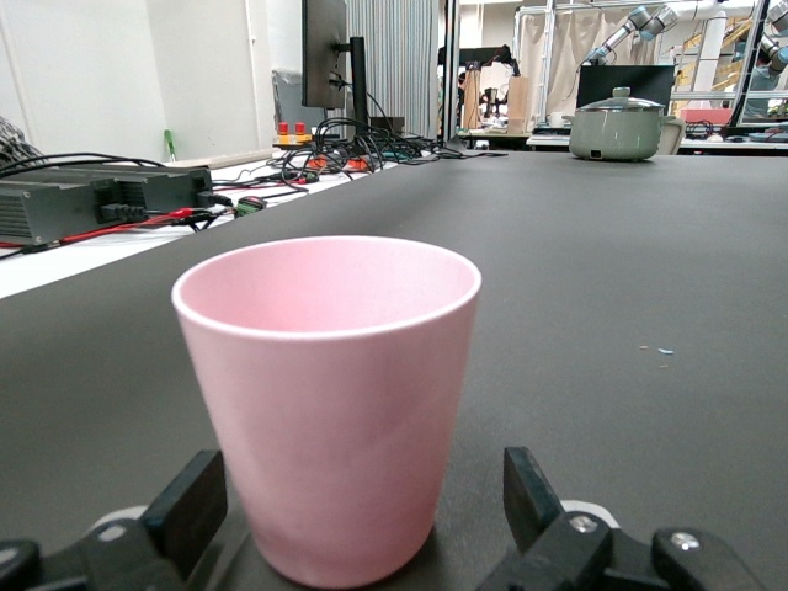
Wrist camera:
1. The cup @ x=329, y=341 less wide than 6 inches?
yes
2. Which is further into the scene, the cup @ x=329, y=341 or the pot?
the pot
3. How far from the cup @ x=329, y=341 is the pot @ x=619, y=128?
55.7 inches
